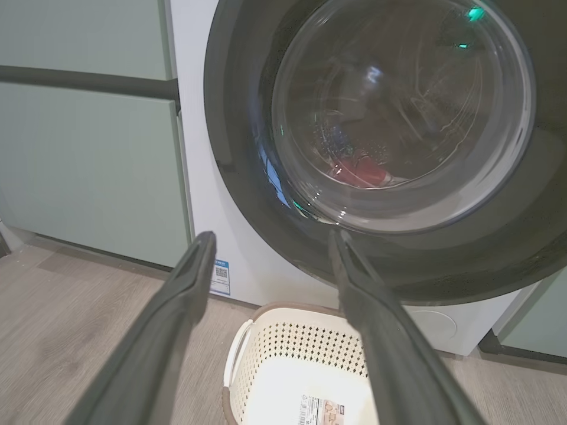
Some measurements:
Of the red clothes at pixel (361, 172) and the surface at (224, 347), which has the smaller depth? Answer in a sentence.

Between the red clothes at pixel (361, 172) and the surface at (224, 347), the one that comes first in depth is the red clothes at pixel (361, 172).

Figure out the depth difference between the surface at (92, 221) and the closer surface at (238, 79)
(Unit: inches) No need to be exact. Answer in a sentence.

The range offset of the surface at (92, 221) beyond the surface at (238, 79) is 11 inches.

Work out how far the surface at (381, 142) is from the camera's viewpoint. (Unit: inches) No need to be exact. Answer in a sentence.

The distance between the camera and the surface at (381, 142) comes out to 17 inches.

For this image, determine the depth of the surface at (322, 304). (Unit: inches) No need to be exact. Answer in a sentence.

The range from the camera to the surface at (322, 304) is 25 inches.

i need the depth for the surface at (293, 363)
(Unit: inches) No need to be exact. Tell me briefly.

The depth at the surface at (293, 363) is 23 inches.

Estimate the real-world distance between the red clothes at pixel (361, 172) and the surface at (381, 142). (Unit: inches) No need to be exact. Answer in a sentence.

Measured point to point, the red clothes at pixel (361, 172) and the surface at (381, 142) are 2 inches apart.

